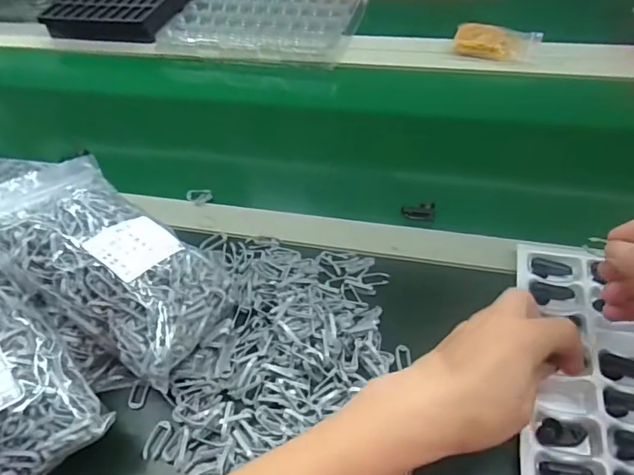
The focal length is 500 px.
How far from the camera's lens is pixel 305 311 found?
17.51 inches

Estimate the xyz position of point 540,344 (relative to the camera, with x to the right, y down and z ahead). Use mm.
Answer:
(141, 68, 319)

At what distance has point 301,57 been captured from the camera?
72.8 centimetres

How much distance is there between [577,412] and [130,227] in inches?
15.33

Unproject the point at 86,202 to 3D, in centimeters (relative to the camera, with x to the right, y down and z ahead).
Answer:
(-19.6, -3.0, 43.0)

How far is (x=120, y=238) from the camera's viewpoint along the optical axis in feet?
1.358

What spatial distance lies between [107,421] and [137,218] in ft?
0.547

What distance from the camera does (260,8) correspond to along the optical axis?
83.2 centimetres

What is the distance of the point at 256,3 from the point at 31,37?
0.384 metres

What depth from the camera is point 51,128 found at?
3.632 ft

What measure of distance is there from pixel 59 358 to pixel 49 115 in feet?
2.872

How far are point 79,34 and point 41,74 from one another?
9.86 inches

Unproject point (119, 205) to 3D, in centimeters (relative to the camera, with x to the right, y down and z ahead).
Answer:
(-18.0, -2.9, 46.0)

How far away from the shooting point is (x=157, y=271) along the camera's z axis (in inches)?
16.08

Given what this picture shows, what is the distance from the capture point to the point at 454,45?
71.5cm

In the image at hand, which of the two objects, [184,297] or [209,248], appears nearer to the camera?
[184,297]

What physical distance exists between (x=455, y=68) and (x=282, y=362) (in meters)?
0.508

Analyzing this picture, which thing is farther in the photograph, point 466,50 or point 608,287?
point 466,50

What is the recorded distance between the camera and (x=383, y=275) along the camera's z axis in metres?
0.488

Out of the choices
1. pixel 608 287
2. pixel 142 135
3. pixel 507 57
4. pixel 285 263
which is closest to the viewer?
pixel 608 287

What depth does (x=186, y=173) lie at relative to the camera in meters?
1.185

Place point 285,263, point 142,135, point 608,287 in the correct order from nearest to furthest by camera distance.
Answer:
point 608,287
point 285,263
point 142,135

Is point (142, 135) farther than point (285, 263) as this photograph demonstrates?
Yes
